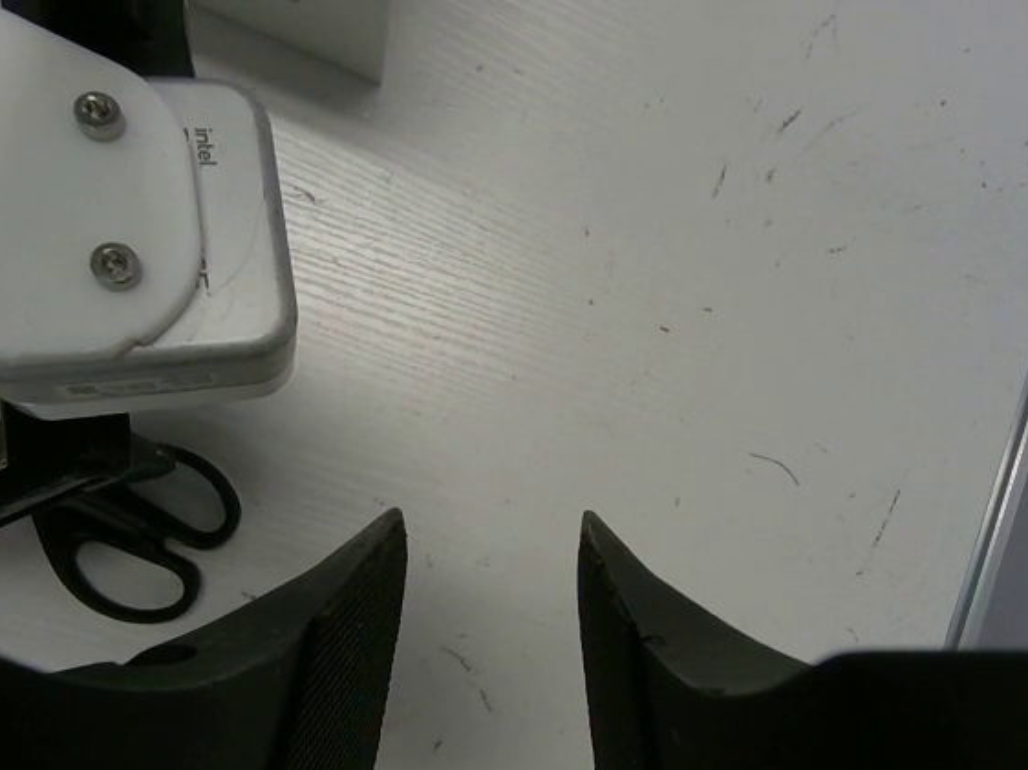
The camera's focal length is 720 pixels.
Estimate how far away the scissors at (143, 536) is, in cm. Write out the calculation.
Physical size: about 6.5 cm
Opposite edges: (72, 592), (222, 476)
Apparent size = sqrt((222 - 72)^2 + (592 - 476)^2) = 190 px
Depth = focal length * physical size / apparent size = 720 * 6.5 / 190 = 24.6 cm
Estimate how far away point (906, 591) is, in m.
0.340
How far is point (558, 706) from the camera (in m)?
0.301
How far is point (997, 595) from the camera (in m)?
0.364
